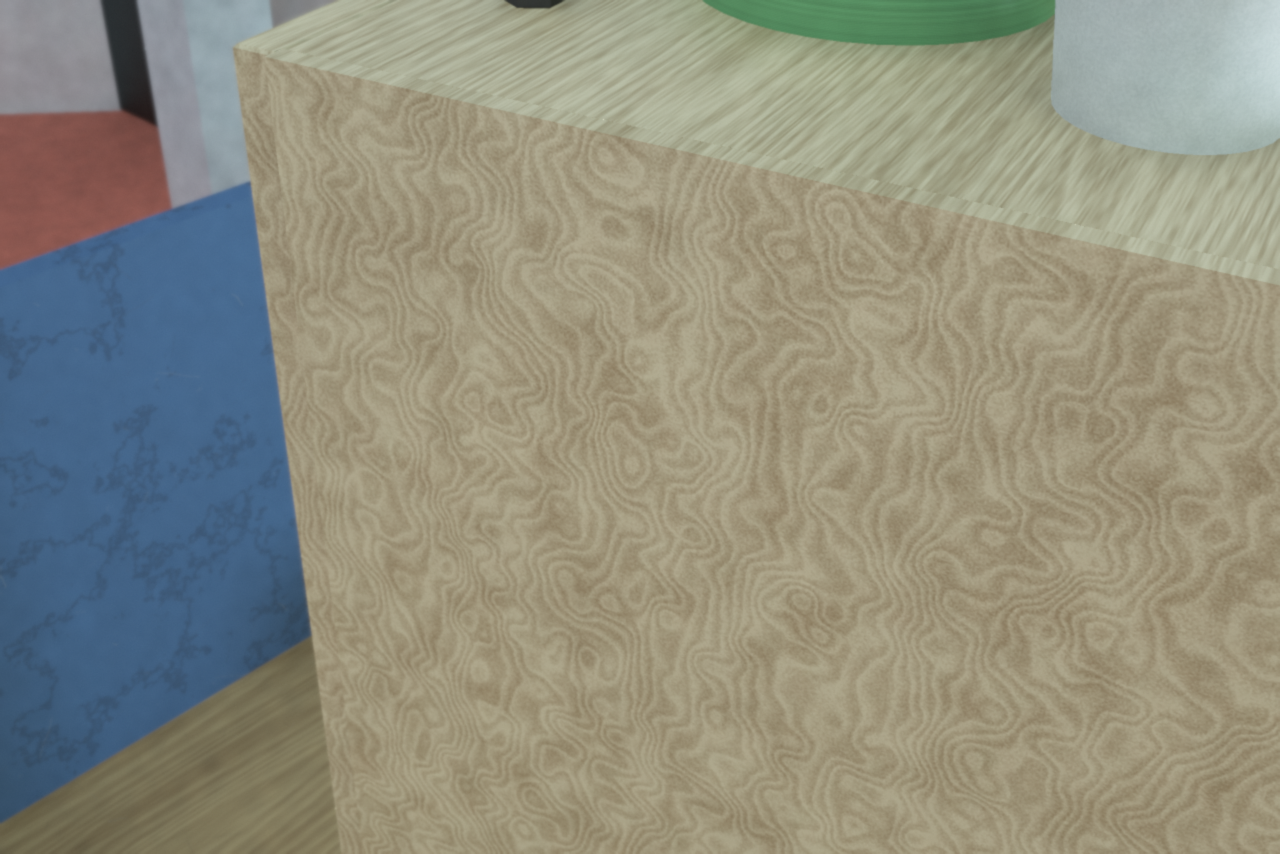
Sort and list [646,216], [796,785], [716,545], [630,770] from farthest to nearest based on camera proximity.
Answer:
[630,770] → [796,785] → [716,545] → [646,216]

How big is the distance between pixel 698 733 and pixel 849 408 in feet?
0.403

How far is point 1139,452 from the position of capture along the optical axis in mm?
310

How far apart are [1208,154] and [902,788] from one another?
175 millimetres

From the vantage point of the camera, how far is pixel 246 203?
948mm

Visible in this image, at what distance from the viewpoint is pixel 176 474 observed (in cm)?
99.0

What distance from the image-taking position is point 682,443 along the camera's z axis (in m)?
0.369

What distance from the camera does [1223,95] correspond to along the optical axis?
12.72 inches

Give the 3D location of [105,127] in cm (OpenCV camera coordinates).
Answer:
(-129.9, -72.8, 362.9)

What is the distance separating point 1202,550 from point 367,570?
24.5 cm

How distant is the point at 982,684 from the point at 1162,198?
0.403 feet

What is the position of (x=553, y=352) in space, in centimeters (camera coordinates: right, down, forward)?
(-2.2, -1.9, 37.5)

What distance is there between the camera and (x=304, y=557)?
0.473 meters

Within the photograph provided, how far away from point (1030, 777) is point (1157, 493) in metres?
0.091

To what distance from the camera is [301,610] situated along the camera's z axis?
3.715 ft

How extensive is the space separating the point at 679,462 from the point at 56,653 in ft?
2.389

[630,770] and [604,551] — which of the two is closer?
[604,551]

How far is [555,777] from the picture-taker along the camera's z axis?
0.459 metres

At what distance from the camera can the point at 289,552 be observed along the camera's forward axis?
1099 mm

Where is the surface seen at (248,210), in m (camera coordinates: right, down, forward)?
(-0.250, -0.138, 0.952)

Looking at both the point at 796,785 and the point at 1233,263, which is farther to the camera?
the point at 796,785

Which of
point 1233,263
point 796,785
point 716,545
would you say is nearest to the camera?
point 1233,263
